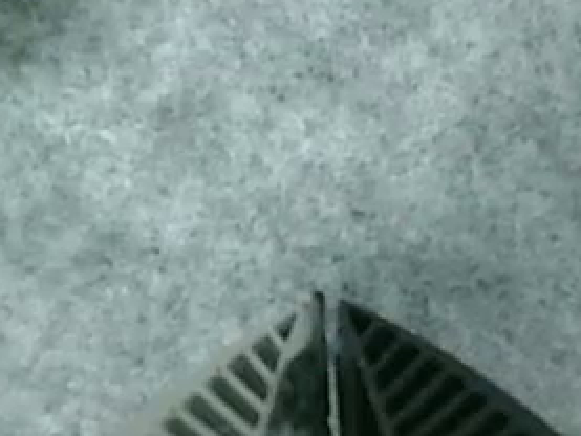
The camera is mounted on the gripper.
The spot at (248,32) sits 0.13 metres from the camera.
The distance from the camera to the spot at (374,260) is 0.13 metres.
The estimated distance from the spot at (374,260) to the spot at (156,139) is 0.03 metres.
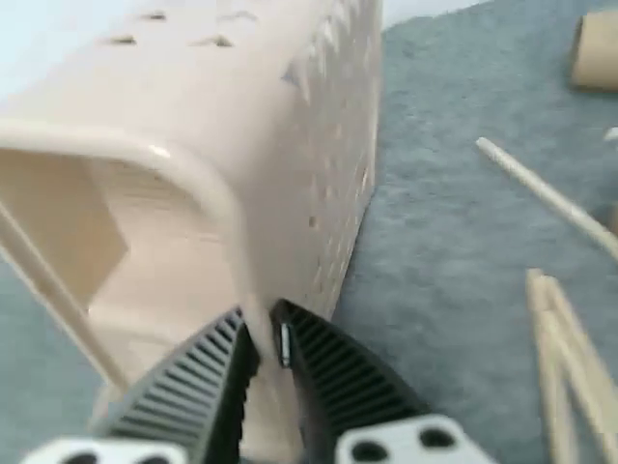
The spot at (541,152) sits 0.27 metres from the camera.
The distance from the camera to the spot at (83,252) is 0.16 metres.
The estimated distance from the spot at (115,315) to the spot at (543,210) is 0.22 metres.
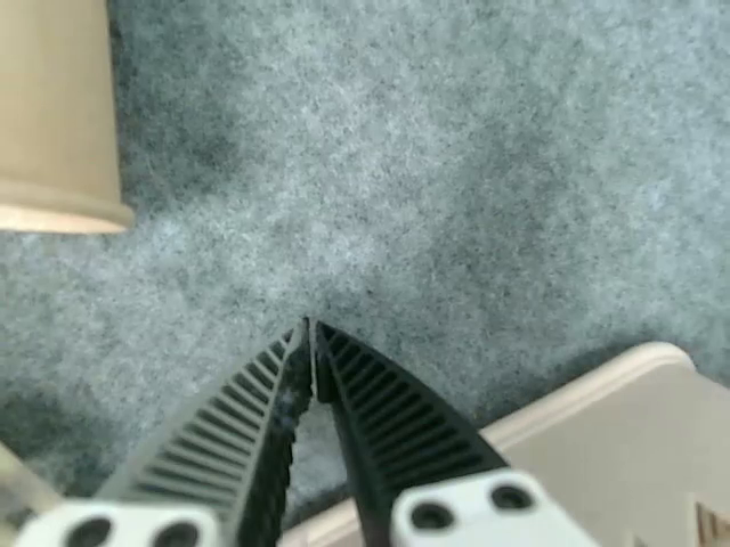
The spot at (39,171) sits 0.07 metres from the camera.
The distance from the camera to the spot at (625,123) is 0.15 metres.
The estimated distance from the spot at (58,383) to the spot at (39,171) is 0.07 metres.
